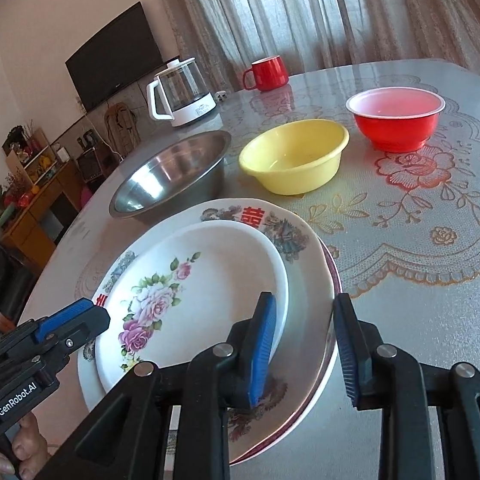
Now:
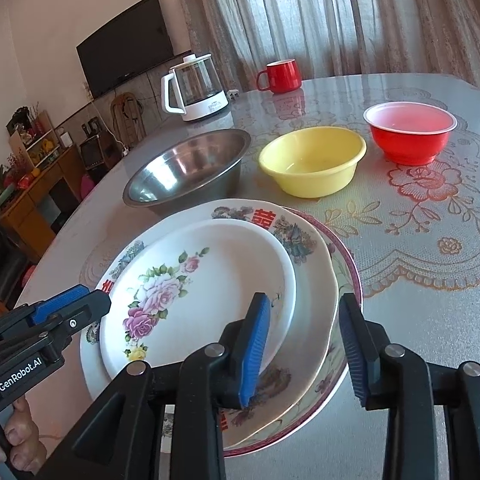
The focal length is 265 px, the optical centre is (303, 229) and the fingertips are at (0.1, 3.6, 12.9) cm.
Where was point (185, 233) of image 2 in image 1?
[175, 239]
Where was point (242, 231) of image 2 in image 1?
[231, 232]
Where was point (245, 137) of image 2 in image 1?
[226, 138]
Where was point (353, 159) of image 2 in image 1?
[335, 151]
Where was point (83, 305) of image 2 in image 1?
[79, 323]
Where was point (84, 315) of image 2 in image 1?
[80, 334]
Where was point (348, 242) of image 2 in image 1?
[333, 238]
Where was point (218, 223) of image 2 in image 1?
[207, 225]
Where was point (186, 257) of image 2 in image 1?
[178, 263]
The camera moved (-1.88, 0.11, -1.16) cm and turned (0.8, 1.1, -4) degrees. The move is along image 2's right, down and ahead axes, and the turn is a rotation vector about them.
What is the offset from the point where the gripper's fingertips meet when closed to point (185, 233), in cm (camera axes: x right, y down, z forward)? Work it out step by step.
Match in image 1: (175, 239)
Lens distortion: too large to triangulate
Depth by eye ≈ 21.1 cm
Right of the camera ≈ -10.1 cm
Down from the camera ≈ 0.3 cm
Offset = (right, down, depth) - fingertips = (-10.1, 0.3, 21.1) - (0.1, 3.6, 12.9) = (-10.2, -3.3, 8.2) cm
Would closing now pinch that exact spot? no
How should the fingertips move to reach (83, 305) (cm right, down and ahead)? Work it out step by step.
Match in image 1: (79, 323)
Lens distortion: too large to triangulate
Depth by eye ≈ 12.5 cm
Right of the camera ≈ -14.6 cm
Down from the camera ≈ 5.0 cm
Offset = (right, down, depth) - fingertips = (-14.6, 5.0, 12.5) - (0.1, 3.6, 12.9) = (-14.7, 1.4, -0.4) cm
Would closing now pinch that exact spot? no
